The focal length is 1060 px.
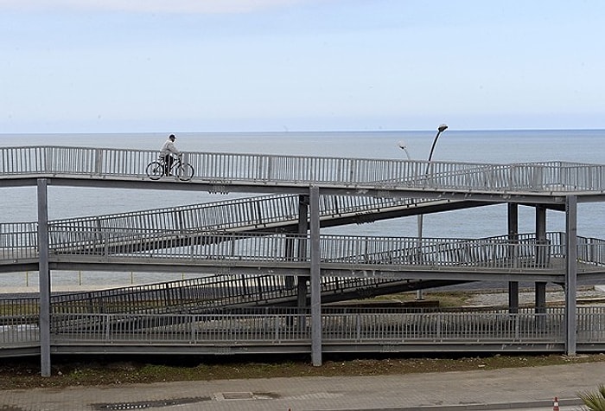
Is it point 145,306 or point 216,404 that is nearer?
point 216,404

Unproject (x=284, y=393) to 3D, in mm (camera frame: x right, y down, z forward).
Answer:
(-461, 4878, 27547)

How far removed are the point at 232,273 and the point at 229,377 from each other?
3.03 m

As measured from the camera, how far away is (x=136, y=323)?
31359 millimetres

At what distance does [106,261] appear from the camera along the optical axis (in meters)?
29.7

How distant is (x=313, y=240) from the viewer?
30656mm

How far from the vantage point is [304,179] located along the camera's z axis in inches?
1230

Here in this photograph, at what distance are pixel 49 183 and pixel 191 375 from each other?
6705mm

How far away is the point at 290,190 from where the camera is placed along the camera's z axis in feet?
101

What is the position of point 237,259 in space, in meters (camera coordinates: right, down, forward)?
(-1.88, 1.55, 30.55)

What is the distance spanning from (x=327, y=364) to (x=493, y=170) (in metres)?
7.66

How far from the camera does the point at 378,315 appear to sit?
3138 cm

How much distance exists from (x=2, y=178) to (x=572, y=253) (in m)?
16.7

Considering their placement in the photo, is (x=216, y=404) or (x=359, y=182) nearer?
(x=216, y=404)

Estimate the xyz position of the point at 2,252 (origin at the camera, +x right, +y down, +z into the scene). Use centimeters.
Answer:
(-867, 135, 3056)

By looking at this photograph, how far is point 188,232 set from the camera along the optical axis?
31.1 m

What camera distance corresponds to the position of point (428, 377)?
29484 millimetres

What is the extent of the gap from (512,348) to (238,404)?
32.6 ft

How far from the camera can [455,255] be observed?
32.2m

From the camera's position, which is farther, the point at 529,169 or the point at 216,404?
the point at 529,169

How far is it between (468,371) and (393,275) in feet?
11.7
